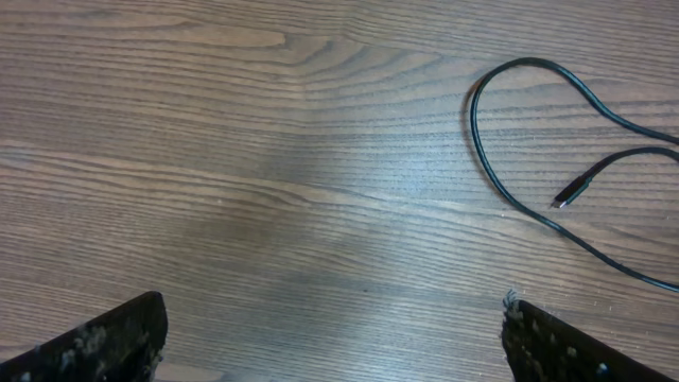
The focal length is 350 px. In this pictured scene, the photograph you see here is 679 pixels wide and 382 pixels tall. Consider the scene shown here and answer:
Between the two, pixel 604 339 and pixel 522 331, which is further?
pixel 604 339

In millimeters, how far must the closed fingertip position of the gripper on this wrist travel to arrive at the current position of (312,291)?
194

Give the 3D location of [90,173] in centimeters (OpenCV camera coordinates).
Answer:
(-20.9, -1.5, 28.6)

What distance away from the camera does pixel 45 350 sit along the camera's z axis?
0.199 feet

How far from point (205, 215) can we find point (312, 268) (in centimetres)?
9.9

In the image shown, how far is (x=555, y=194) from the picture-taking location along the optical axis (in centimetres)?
28.1

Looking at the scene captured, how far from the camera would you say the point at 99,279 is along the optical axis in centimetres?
28.5

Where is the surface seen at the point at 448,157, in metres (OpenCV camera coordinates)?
(0.088, -0.028, 0.282)

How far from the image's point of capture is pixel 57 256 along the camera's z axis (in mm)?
286

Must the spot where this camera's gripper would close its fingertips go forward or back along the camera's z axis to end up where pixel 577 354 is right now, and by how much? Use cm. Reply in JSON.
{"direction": "back", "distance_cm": 2.7}

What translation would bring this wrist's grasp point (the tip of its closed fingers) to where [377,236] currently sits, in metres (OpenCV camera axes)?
(0.031, 0.003, 0.187)

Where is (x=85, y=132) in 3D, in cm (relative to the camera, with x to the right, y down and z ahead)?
(-21.4, -5.0, 28.7)

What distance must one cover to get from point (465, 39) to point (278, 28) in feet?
0.509

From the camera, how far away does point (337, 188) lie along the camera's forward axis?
0.283 m

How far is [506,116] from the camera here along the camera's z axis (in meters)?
0.282

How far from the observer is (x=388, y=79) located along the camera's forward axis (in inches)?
11.18

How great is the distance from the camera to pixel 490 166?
282 mm

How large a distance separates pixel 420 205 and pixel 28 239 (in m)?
0.329

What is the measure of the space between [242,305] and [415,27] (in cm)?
27.0

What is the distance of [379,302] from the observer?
0.923ft

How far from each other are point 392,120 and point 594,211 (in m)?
0.182

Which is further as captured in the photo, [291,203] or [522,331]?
[291,203]

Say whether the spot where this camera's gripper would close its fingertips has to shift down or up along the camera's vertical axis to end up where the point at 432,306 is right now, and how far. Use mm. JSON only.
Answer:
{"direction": "down", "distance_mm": 60}

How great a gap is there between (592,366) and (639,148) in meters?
0.300

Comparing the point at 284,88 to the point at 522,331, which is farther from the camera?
the point at 284,88
